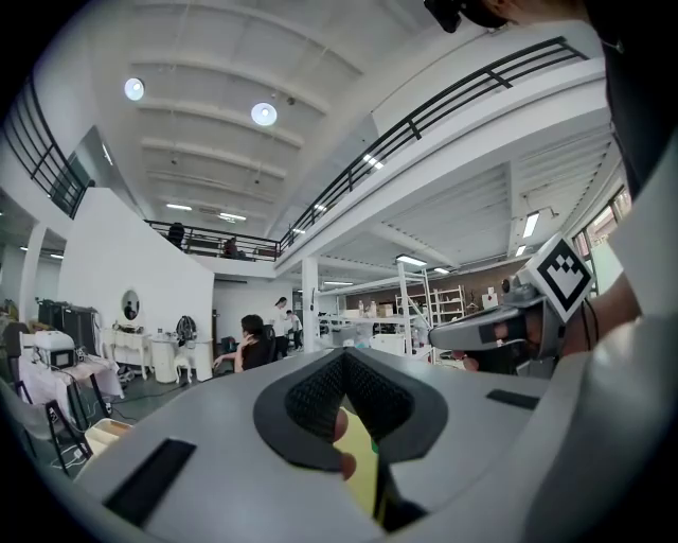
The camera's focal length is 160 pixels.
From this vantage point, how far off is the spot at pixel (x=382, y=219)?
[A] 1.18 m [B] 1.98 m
[B]
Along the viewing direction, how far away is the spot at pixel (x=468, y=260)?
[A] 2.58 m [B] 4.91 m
[B]
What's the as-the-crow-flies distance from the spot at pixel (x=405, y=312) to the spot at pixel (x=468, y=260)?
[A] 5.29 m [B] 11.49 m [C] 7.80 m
[A]
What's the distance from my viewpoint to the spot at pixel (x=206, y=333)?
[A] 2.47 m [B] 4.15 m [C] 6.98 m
[A]
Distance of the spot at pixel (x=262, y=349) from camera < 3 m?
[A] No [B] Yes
[B]
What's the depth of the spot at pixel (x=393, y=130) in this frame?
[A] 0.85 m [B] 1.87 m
[B]
